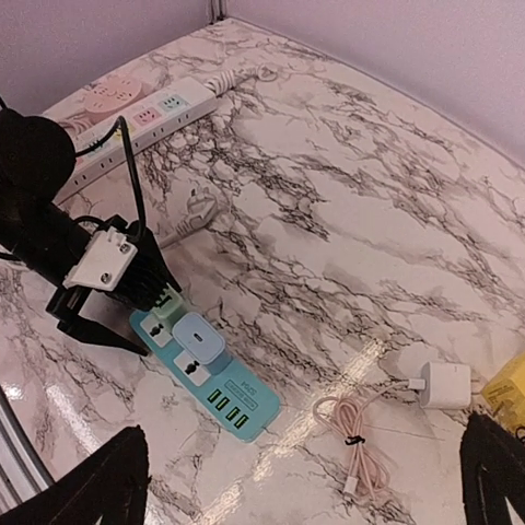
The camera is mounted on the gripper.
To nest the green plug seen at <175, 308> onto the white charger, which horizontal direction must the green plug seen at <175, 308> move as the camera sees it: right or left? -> Right
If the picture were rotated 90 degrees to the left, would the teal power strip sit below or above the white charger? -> Below
